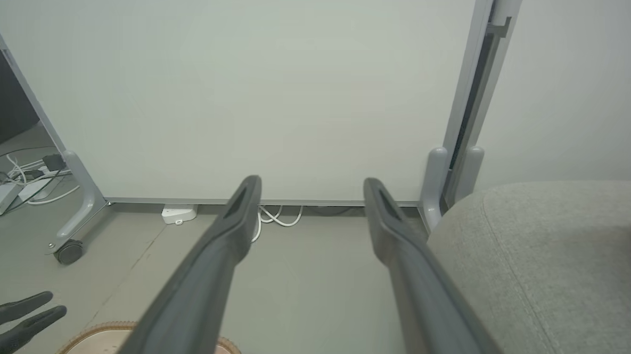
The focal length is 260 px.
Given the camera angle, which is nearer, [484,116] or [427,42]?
[427,42]

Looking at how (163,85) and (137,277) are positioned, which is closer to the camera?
(163,85)

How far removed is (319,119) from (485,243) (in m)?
0.394

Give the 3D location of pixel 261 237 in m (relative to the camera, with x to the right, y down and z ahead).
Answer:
(-0.148, 0.164, 0.710)

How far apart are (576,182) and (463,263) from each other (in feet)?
0.659

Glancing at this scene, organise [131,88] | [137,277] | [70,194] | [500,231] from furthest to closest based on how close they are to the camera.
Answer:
1. [70,194]
2. [137,277]
3. [131,88]
4. [500,231]

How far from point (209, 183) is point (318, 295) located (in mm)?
400

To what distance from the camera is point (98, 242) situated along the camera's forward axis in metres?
0.724

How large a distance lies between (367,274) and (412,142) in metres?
0.321

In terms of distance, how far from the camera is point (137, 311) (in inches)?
21.86

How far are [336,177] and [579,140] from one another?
0.544 meters

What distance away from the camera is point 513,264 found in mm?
233

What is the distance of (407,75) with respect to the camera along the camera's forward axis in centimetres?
49.8

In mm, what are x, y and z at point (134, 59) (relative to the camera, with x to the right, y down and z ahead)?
(-371, -242, 516)

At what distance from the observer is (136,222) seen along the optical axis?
0.782 m

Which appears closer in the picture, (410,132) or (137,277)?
(410,132)

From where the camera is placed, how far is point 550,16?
0.415 m

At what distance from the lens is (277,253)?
0.667 meters

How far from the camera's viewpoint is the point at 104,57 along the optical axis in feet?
1.700

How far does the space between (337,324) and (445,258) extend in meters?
0.308

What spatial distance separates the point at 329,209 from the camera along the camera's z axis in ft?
2.584

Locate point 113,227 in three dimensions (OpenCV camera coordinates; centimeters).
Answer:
(-60.8, 15.4, 76.8)

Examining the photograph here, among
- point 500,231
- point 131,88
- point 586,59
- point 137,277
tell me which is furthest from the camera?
point 137,277
